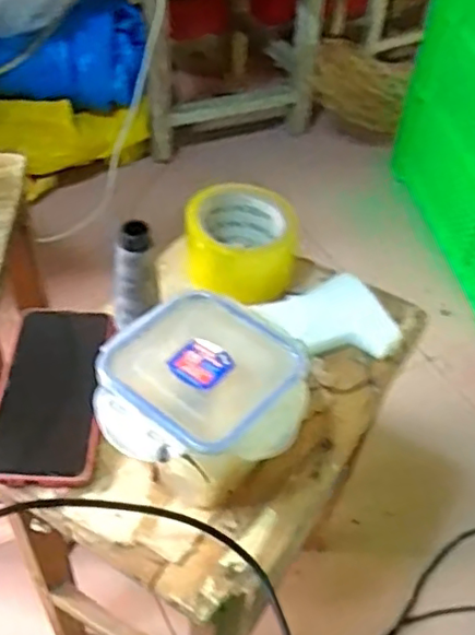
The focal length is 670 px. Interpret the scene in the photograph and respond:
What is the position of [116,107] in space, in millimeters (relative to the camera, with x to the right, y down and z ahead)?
(-264, -450, 1472)

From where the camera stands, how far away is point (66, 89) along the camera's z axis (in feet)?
4.541

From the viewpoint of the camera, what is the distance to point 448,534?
37.72 inches

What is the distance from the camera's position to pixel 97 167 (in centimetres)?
148.9

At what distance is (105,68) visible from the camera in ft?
4.531

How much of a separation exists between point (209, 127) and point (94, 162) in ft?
0.892

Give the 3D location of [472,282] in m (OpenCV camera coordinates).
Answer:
(0.421, -0.060, 1.234)

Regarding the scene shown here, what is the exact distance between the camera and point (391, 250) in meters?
1.352

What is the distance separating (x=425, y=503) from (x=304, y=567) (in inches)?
8.90

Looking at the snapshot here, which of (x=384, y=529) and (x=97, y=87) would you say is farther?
(x=97, y=87)

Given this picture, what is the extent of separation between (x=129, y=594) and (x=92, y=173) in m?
0.955

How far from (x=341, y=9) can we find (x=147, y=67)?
2.693ft

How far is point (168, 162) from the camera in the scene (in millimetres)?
1522

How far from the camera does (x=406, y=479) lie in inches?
40.39

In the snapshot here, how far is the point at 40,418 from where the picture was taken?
0.615 metres

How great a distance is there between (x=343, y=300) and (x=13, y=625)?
1.953ft

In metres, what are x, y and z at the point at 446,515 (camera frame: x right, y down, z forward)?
(0.304, 0.291, 0.983)

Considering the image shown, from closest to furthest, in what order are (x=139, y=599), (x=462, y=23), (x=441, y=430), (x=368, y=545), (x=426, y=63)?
1. (x=139, y=599)
2. (x=368, y=545)
3. (x=441, y=430)
4. (x=462, y=23)
5. (x=426, y=63)

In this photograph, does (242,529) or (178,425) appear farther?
(242,529)

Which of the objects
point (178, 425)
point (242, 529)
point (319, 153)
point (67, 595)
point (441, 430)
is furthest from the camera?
point (319, 153)

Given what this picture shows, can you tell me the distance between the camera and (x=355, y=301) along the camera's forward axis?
58.1 cm

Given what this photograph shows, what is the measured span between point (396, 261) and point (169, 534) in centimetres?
99.2
